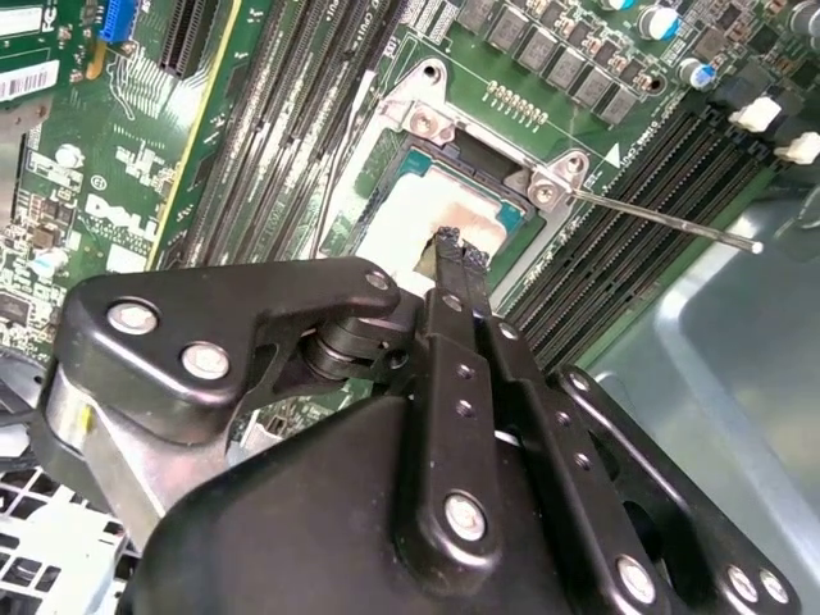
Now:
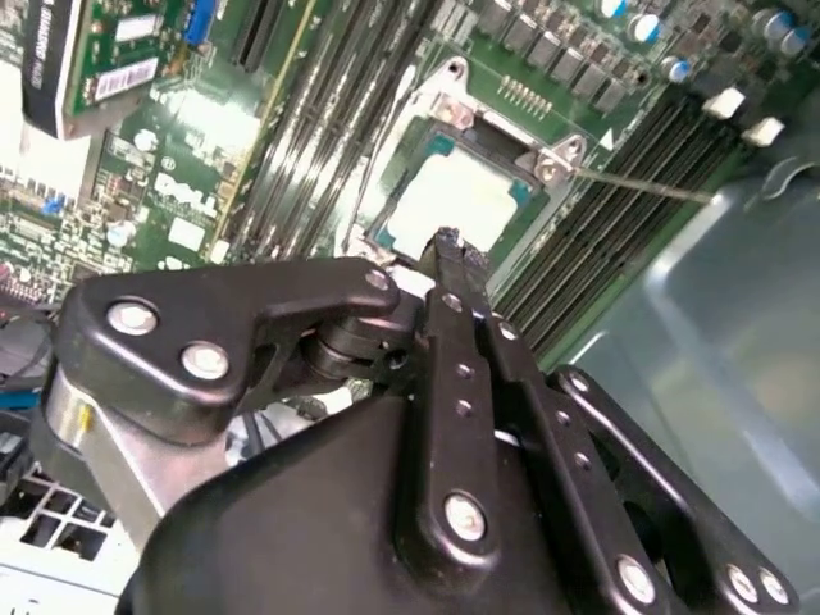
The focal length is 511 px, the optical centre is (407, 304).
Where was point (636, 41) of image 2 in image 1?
[649, 39]
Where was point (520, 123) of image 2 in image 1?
[510, 137]
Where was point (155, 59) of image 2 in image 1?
[55, 62]
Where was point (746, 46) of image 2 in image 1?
[781, 46]
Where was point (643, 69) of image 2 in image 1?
[657, 73]
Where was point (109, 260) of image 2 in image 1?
[40, 291]
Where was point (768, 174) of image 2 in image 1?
[806, 198]
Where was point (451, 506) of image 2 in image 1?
on the gripper
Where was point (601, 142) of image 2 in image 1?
[606, 159]
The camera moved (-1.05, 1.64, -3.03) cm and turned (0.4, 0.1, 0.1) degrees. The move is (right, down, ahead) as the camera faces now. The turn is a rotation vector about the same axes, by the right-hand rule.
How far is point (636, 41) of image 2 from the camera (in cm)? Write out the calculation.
Same point in image 1: (649, 39)
Lens distortion: small
Without the rotation = (649, 39) rotated by (-0.4, -0.1, -0.1) degrees = (647, 43)
Disparity in x = 647 − 636 = 11 px
Pixels from centre = 647 − 407 = 240 px
Depth = (focal length × move right − pixels from centre × move ahead) / disparity = (511 × (-1.05) − 240 × (-3.03)) / 11 = (-536.55 − (-727.2)) / 11 = 190.65 / 11 = 17.3 cm
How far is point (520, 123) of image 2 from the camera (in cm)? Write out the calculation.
Same point in image 1: (510, 137)
Lens distortion: small
Without the rotation = (510, 137) rotated by (-0.4, -0.1, -0.1) degrees = (509, 141)
Disparity in y = 141 − 123 = 18 px
Pixels from centre = 141 − 304 = -163 px
Depth = (focal length × move down − pixels from centre × move ahead) / disparity = (511 × 1.64 − (-163) × (-3.03)) / 18 = (838.04 − 493.89) / 18 = 344.15 / 18 = 19.1 cm
